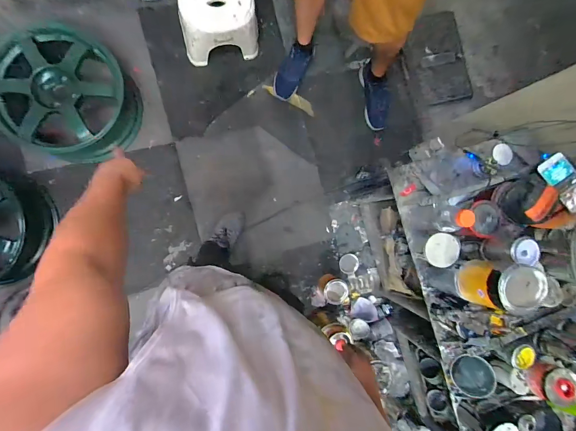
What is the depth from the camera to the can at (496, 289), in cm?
71.0
